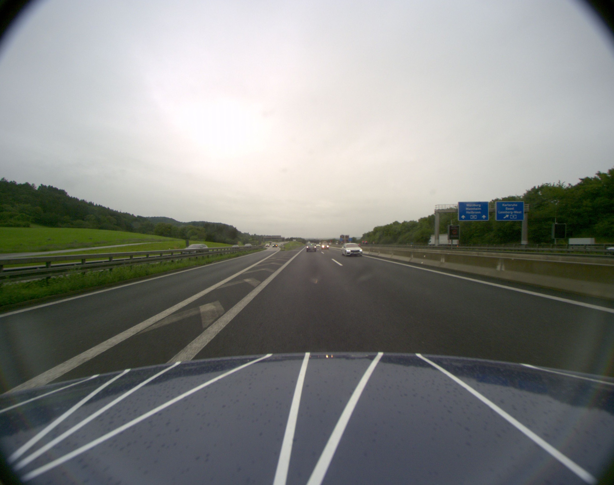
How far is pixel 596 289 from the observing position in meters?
5.32

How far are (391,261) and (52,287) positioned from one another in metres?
18.3

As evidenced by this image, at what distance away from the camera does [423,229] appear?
79.7 metres

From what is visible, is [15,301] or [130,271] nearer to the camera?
[15,301]

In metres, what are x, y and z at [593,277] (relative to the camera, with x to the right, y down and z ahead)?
(7.15, 0.81, 5.40)

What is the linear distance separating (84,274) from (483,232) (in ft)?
233

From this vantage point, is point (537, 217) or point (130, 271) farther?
point (537, 217)

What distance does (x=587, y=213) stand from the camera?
35.9m

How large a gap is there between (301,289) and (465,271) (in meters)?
7.57

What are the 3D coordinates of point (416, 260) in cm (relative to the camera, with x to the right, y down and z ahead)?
(720, 102, 1431)

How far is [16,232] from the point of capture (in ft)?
246

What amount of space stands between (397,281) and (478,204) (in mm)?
42071

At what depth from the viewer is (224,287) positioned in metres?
8.46

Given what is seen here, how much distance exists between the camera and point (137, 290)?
28.0ft

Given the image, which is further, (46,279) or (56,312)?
(46,279)

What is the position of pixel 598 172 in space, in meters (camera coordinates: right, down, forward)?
(49.81, -12.43, 36.95)

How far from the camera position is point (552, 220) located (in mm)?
39193

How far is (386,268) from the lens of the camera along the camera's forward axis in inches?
509

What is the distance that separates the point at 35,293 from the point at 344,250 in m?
22.3

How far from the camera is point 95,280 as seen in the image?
9.38 m

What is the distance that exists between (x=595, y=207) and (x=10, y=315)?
207ft

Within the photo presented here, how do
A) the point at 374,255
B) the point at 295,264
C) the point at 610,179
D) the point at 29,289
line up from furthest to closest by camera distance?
the point at 610,179 > the point at 374,255 > the point at 295,264 > the point at 29,289

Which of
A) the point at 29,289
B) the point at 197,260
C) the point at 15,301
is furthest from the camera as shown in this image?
the point at 197,260
